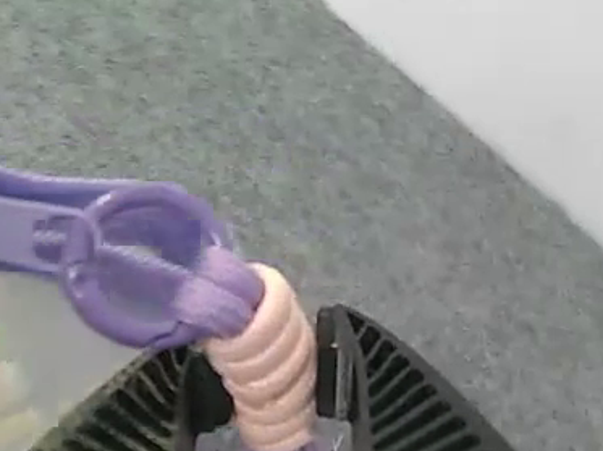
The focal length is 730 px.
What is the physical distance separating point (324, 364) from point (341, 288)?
281 millimetres

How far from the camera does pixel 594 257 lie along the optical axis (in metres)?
0.475

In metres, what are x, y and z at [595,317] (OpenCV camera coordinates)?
(0.183, 0.057, 0.451)

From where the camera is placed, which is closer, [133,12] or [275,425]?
[275,425]

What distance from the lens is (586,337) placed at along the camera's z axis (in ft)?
1.446

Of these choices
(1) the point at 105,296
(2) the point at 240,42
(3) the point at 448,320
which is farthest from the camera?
(2) the point at 240,42

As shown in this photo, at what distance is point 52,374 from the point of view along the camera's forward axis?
12.85 inches

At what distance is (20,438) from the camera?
12.23 inches

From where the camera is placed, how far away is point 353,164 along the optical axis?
0.439 metres

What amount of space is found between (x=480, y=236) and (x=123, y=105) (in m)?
0.226

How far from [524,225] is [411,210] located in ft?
0.273

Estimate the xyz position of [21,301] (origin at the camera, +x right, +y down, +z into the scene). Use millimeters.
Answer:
(-125, 34, 335)

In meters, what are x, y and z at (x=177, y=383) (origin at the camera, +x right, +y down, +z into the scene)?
(-0.018, 0.023, 0.109)

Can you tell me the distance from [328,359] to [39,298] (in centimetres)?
25.5

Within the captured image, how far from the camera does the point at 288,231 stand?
1.315ft

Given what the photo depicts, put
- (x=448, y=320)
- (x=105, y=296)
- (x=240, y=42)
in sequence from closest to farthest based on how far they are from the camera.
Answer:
(x=105, y=296), (x=448, y=320), (x=240, y=42)

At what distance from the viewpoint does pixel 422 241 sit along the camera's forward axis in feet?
1.413

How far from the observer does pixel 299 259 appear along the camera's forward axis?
15.57 inches

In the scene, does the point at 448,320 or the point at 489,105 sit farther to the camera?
the point at 489,105

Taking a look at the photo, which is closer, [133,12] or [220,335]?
[220,335]

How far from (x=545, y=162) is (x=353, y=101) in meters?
0.134

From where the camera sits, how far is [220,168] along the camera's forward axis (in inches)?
15.92

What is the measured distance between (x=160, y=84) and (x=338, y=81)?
11.7cm
